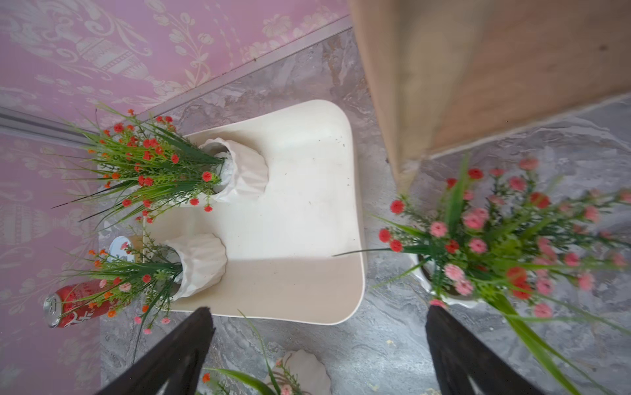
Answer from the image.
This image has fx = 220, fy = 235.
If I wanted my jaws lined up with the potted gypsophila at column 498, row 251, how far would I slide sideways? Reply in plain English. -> 11.8 cm to the right, roughly.
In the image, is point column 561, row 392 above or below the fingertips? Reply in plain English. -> Point column 561, row 392 appears below the fingertips in the image.
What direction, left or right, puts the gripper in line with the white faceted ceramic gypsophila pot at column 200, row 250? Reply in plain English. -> The white faceted ceramic gypsophila pot at column 200, row 250? left.
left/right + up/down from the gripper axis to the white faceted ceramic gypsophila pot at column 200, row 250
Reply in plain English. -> The gripper should go 18.8 cm to the left and 14.7 cm down.
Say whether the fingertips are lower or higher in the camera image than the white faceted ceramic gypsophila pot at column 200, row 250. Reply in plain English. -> The fingertips are lower in the camera image.
